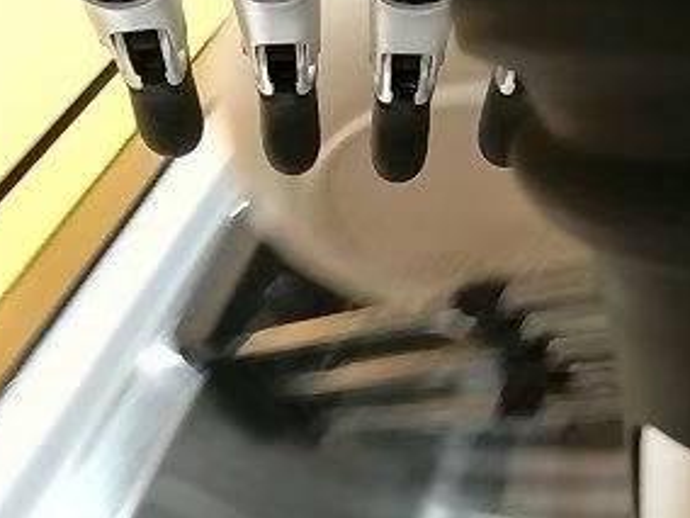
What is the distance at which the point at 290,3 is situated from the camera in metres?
0.14

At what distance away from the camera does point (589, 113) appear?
64 mm

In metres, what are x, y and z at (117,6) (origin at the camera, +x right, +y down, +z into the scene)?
(-0.038, -0.042, 0.127)

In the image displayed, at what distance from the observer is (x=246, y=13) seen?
0.15 metres

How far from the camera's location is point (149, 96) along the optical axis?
0.15m

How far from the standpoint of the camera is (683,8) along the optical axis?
56 mm

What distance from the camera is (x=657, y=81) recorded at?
0.06m

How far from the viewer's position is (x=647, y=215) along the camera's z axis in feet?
0.21

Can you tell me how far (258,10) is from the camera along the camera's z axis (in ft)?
0.47

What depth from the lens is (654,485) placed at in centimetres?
9.1
